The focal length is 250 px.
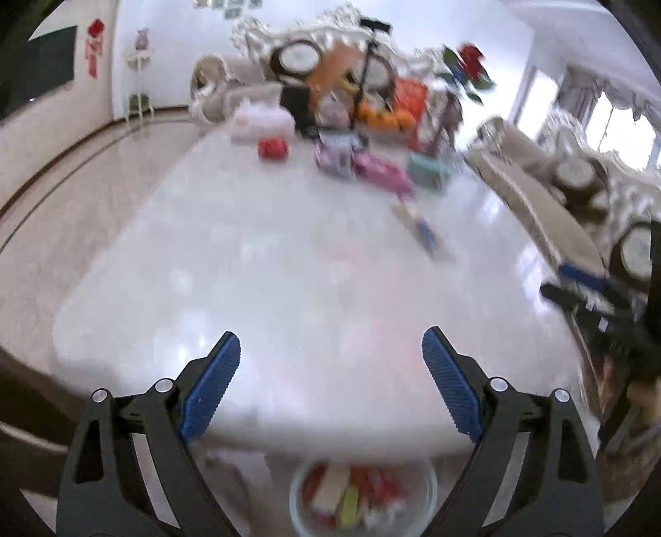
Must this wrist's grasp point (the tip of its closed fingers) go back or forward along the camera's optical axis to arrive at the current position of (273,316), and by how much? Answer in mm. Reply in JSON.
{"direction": "forward", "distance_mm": 74}

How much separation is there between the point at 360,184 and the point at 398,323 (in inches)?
10.38

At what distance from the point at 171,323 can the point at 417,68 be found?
2245 mm

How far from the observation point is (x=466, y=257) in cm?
32.2

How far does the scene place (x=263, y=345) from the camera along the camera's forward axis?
0.606 feet

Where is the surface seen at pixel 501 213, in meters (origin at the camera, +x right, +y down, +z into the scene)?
(0.400, -0.131, 0.488)

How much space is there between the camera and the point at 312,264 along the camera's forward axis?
10.03 inches

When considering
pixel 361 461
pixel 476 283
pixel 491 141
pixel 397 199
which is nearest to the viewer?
pixel 361 461

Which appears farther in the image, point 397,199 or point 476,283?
point 397,199

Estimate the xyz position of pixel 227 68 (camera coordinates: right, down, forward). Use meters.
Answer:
(-0.602, -1.181, 1.055)

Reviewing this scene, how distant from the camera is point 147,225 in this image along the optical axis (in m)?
0.246

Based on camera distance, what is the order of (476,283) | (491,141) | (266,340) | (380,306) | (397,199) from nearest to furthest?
1. (266,340)
2. (380,306)
3. (476,283)
4. (397,199)
5. (491,141)

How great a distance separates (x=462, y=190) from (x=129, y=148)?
2.536 meters

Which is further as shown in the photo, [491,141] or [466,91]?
[491,141]

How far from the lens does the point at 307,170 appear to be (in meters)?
0.408

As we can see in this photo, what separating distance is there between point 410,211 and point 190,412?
1.111 ft

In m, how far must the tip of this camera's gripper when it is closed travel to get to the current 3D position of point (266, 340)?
0.078

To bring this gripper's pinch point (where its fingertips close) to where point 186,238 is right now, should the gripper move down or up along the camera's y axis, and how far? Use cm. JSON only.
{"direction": "up", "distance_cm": 6.9}

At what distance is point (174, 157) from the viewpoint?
1.490 m

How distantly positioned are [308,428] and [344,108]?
89.7 centimetres

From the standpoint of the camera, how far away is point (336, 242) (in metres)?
0.286

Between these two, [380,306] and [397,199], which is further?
[397,199]

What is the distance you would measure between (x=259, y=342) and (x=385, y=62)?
79.75 inches

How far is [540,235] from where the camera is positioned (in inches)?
28.95

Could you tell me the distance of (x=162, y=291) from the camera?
0.194 meters

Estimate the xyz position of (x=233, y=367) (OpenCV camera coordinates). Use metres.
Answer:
(-0.043, 0.044, 0.102)

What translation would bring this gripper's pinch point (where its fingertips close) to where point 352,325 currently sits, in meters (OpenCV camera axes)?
(0.019, 0.013, 0.083)
